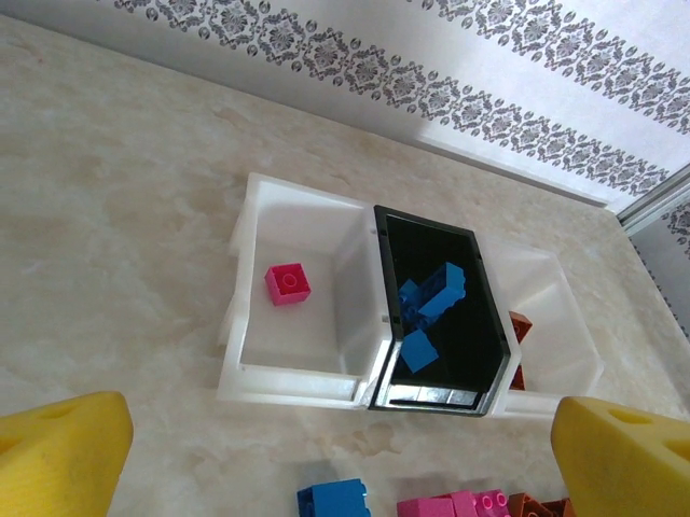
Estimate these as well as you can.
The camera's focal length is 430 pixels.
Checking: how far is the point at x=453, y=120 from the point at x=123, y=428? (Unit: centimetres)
About 64.7 centimetres
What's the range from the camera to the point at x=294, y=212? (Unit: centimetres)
About 39.5 centimetres
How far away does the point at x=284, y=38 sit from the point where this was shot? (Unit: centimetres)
About 52.6 centimetres
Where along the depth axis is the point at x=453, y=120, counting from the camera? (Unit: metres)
About 0.644 metres
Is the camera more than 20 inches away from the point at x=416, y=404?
No
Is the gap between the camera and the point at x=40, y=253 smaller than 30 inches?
Yes
